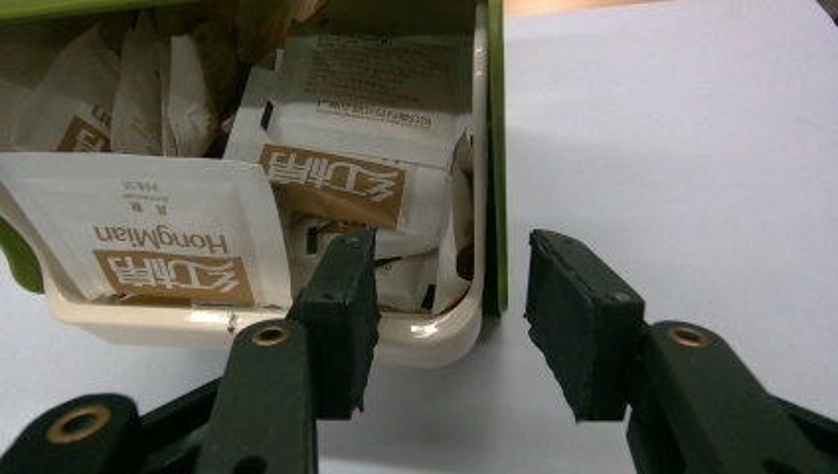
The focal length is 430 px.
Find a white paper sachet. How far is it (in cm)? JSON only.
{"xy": [159, 228], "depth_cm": 10.9}
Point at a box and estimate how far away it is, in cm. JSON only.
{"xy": [425, 340], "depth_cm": 8.3}
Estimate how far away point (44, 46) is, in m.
0.12
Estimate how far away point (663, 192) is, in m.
0.19
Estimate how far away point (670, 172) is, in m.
0.20
